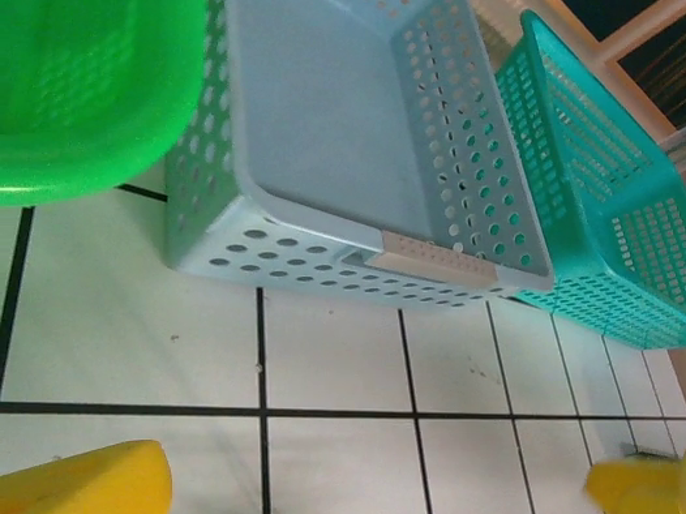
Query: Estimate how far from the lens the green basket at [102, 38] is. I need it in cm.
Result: 17.9 cm
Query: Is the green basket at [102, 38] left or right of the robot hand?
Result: left
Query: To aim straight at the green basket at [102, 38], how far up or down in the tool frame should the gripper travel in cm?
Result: up: 6.8 cm
